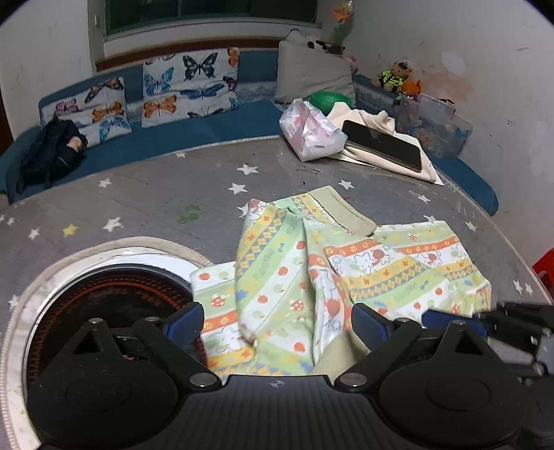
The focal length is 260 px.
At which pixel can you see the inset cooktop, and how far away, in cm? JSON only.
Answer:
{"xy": [103, 294], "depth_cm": 21.3}

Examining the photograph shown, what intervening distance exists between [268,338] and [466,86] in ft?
5.650

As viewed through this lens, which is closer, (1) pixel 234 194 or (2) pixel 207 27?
(1) pixel 234 194

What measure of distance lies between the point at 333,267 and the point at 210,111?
146.3 cm

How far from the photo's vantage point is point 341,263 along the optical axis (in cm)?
22.1

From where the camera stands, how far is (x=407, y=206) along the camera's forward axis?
347 millimetres

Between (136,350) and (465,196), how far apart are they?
0.541 m

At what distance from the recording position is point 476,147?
1.116 m

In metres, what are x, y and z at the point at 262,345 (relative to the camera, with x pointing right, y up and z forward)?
(-0.011, -0.072, 0.171)

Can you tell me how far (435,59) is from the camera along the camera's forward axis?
1.107 metres

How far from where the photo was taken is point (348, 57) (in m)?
1.702

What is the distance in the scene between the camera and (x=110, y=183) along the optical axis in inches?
13.02

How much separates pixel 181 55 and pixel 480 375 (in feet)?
5.639

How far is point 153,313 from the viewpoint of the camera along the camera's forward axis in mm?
209

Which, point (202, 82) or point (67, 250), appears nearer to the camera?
point (67, 250)

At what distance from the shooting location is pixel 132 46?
53.53 inches

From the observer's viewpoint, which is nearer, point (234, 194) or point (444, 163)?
point (234, 194)

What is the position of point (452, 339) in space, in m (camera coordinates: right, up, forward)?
(0.062, -0.035, 0.072)
